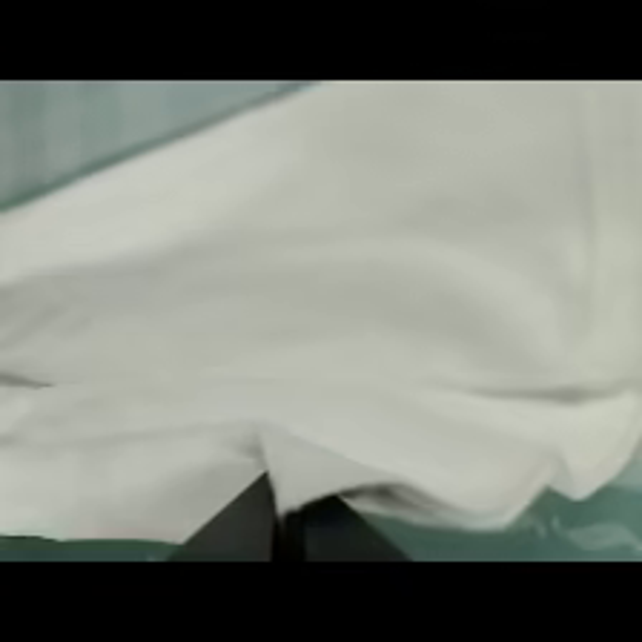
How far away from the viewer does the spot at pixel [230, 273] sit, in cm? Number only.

31.2

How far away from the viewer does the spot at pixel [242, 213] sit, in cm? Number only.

31.2

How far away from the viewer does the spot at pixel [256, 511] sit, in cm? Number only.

15.7

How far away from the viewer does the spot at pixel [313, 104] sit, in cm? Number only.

30.7

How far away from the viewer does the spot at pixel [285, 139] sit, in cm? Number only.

31.2

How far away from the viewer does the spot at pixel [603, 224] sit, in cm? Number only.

24.8

